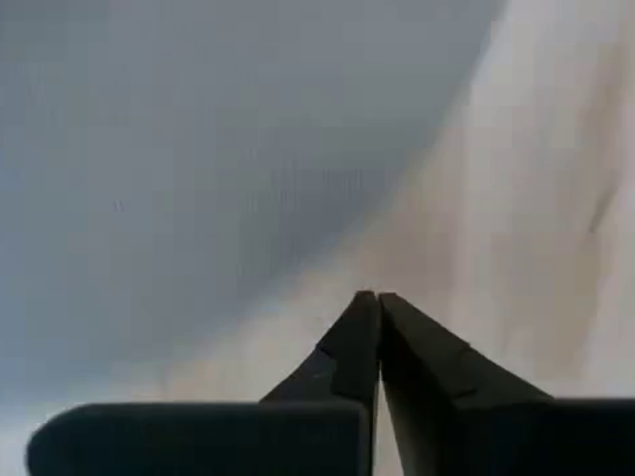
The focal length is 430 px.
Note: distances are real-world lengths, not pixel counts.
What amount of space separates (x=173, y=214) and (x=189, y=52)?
4.2 cm

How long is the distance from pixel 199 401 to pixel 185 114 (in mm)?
83

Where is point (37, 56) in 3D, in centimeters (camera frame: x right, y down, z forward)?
(-7.1, -4.6, 11.2)

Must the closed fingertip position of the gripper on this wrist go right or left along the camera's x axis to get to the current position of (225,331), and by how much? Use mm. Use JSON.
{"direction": "left", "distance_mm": 43}

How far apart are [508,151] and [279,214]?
0.065 meters

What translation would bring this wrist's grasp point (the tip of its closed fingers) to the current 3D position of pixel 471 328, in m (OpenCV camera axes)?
(0.029, 0.008, 0.016)

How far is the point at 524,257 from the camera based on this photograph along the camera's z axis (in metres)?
0.119

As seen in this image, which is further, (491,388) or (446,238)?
(446,238)

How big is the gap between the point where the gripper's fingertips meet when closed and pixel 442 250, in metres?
0.027

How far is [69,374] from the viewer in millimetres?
130

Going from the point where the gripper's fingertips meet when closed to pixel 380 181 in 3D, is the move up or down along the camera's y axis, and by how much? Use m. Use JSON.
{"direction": "up", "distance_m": 0.034}

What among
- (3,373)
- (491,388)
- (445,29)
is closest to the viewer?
(491,388)

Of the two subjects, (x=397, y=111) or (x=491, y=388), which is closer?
(x=491, y=388)

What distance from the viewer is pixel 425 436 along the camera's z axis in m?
0.068

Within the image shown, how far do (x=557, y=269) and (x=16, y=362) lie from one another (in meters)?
0.160

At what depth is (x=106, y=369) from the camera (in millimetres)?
129

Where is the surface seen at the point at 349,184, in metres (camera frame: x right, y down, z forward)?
(0.009, -0.015, 0.116)

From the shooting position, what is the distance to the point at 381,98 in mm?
112

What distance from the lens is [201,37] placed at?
11.0 centimetres

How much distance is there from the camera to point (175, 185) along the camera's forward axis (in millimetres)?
118

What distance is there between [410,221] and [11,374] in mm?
125

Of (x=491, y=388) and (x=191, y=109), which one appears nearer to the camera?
(x=491, y=388)

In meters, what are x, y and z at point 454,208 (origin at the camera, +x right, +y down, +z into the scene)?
(0.038, -0.008, 0.117)

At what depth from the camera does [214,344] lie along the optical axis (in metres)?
0.127

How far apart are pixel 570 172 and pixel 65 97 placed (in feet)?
0.446

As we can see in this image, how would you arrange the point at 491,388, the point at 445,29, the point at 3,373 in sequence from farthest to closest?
1. the point at 3,373
2. the point at 445,29
3. the point at 491,388

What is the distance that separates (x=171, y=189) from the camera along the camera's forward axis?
118 millimetres
